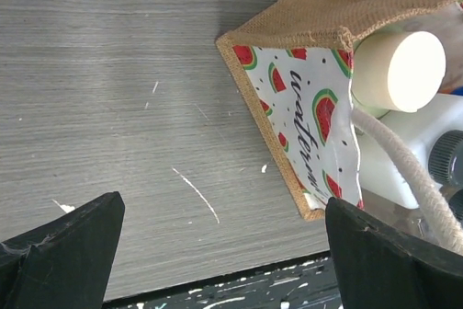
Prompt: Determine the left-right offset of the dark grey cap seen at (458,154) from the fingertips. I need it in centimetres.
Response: From here, 13.8 cm right.

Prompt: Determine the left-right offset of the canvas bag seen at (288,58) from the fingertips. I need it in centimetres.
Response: From here, 4.4 cm right.

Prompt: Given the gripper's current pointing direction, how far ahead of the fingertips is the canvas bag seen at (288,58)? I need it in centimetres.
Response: That'd be 13.7 cm.

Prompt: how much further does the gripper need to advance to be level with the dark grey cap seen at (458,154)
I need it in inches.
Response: About 2.2 in, forward only.

